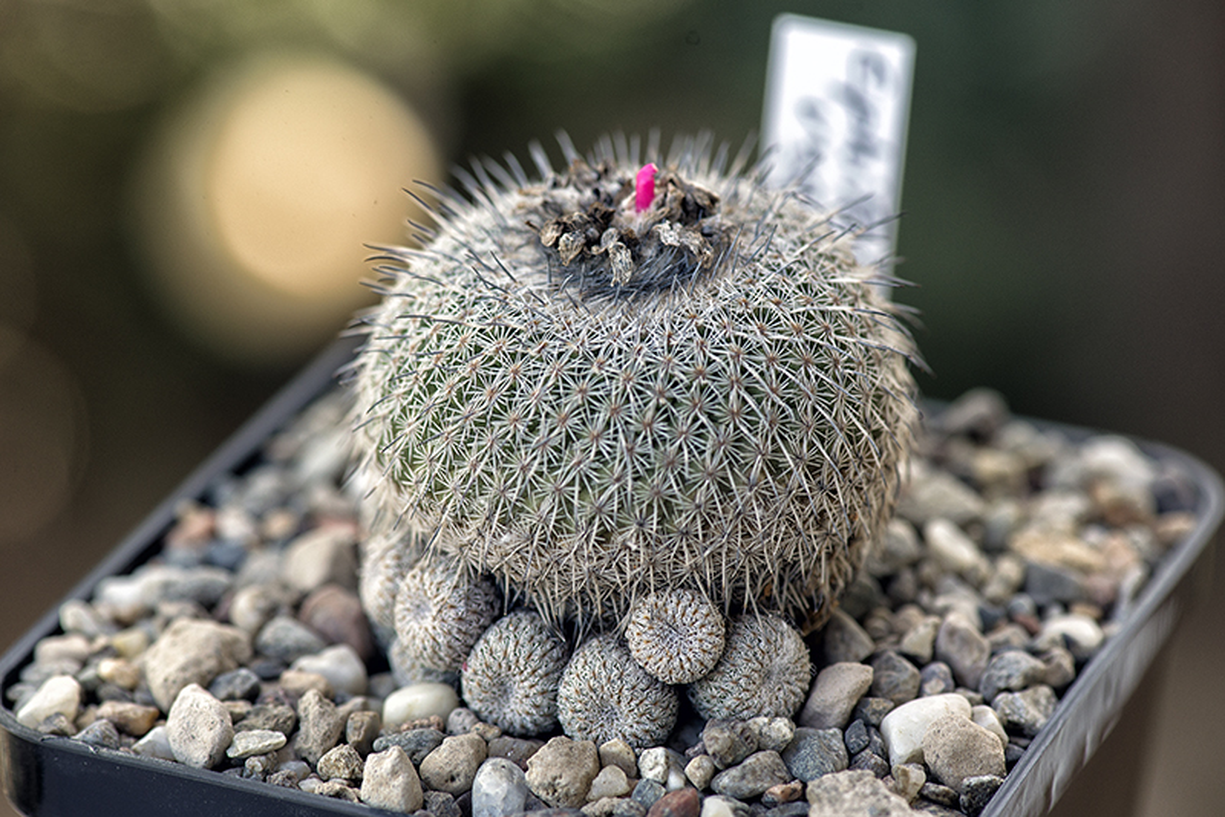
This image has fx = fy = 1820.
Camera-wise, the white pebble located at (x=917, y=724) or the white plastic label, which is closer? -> The white pebble
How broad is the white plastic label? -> 15 mm
